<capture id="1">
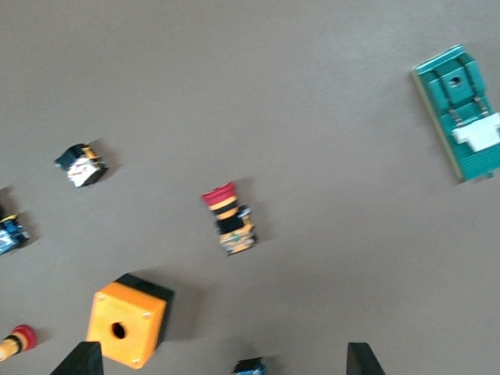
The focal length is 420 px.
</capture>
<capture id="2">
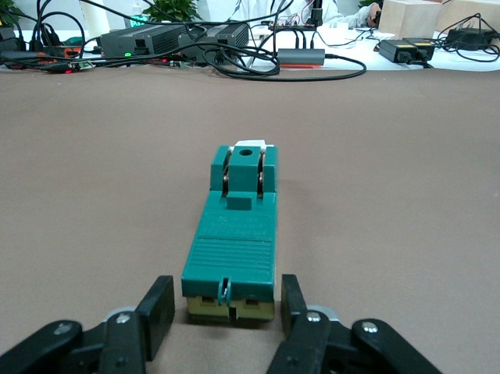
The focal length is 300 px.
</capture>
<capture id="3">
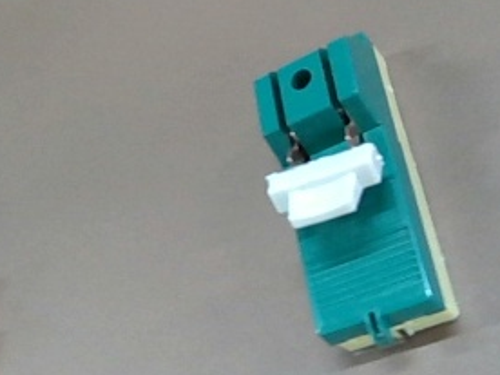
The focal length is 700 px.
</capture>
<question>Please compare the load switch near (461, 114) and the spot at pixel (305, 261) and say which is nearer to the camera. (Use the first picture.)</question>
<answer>the load switch near (461, 114)</answer>
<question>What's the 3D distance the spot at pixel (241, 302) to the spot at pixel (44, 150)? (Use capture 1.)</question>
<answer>0.310 meters</answer>
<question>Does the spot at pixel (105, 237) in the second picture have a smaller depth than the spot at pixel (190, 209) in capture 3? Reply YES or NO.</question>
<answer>YES</answer>
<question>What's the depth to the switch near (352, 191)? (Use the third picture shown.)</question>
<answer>0.225 meters</answer>
